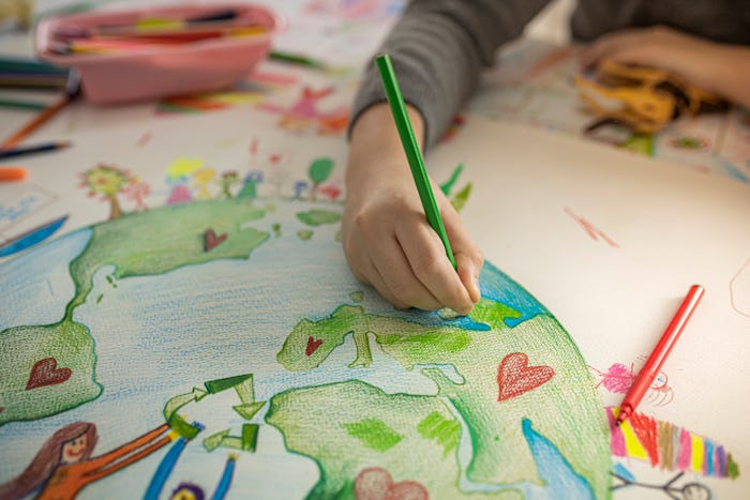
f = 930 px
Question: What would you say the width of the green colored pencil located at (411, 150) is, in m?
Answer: Around 0.007 m.

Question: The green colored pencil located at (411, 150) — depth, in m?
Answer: Around 0.554 m.

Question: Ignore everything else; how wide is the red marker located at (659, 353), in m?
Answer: Around 0.009 m.

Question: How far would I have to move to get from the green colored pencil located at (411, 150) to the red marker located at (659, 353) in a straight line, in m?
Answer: Around 0.192 m.

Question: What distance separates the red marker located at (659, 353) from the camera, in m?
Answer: Around 0.559 m.

